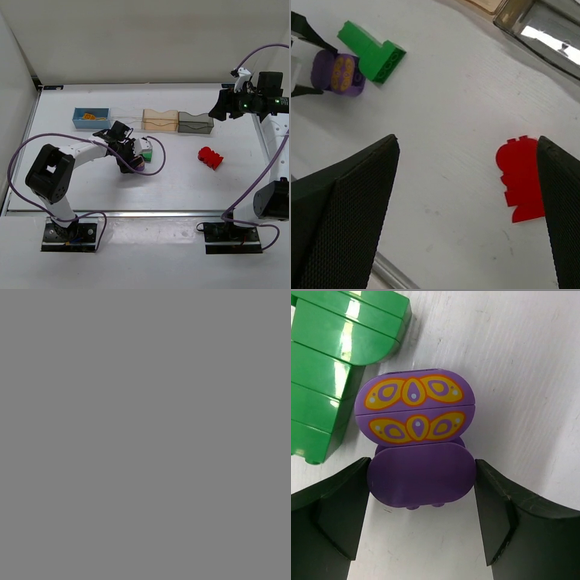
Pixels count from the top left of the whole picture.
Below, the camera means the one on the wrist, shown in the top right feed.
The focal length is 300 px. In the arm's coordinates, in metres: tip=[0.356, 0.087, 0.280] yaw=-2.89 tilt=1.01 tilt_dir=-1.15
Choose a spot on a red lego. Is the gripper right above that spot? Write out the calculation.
Red lego: pixel (519, 177)
Going straight down, the gripper lands at: (525, 140)
Offset right in the image ≈ -0.008 m
Offset up in the image ≈ -0.047 m
Image right, in the arm's axes = (cos(yaw), sin(yaw)) = (cos(-2.89), sin(-2.89)) = (-0.969, -0.249)
Image up, in the arm's axes = (-sin(yaw), cos(yaw)) = (0.249, -0.969)
Move = offset right × image right + offset up × image up = -0.008 × (-0.969, -0.249) + (-0.047) × (0.249, -0.969) = (-0.004, 0.048) m
Target = tip + move = (0.356, 0.087) + (-0.004, 0.048) = (0.352, 0.135) m
Length of the move = √((-0.004)² + 0.048²) = 0.048 m
Lined up (within 0.02 m)? 0.048 ≥ 0.02, so no
